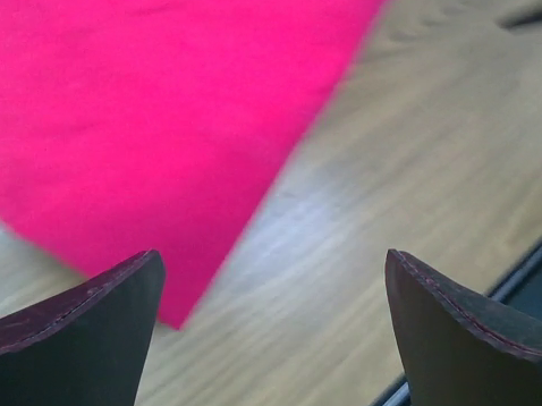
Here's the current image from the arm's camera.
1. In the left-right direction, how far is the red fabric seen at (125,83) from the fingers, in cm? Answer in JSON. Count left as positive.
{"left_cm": 7.4}
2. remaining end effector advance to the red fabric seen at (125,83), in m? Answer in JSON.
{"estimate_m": 0.101}
